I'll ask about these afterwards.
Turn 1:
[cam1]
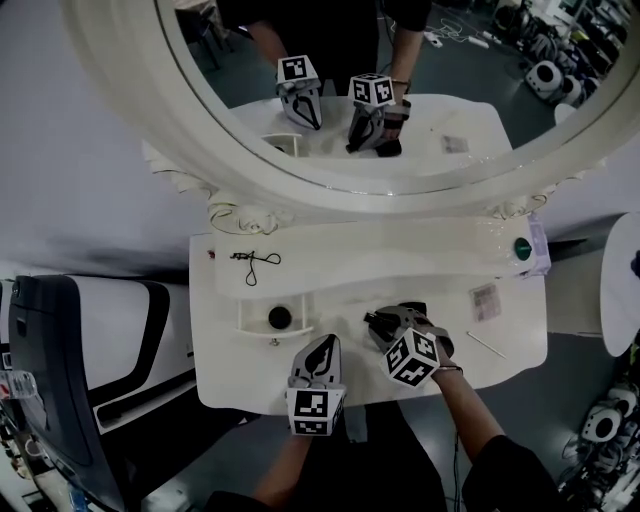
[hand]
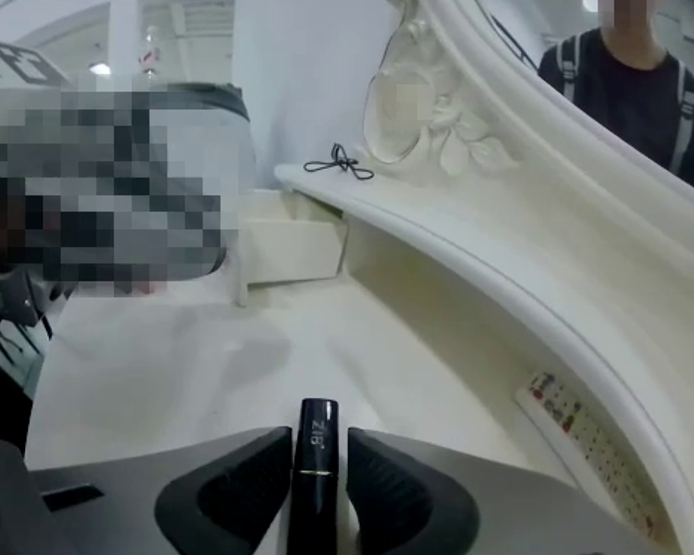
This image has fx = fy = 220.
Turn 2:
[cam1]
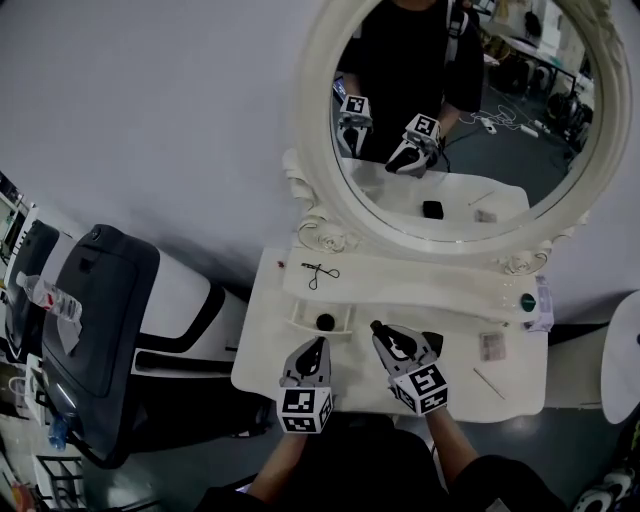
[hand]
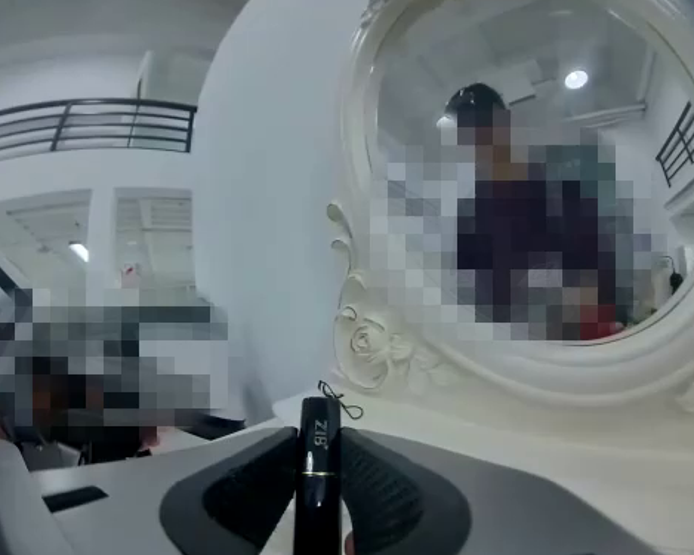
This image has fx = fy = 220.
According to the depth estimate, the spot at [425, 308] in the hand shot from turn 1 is 21.7 cm from the camera.
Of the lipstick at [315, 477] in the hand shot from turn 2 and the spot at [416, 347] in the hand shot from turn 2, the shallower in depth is the lipstick at [315, 477] in the hand shot from turn 2.
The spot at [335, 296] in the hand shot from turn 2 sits 44.7 cm from the camera.
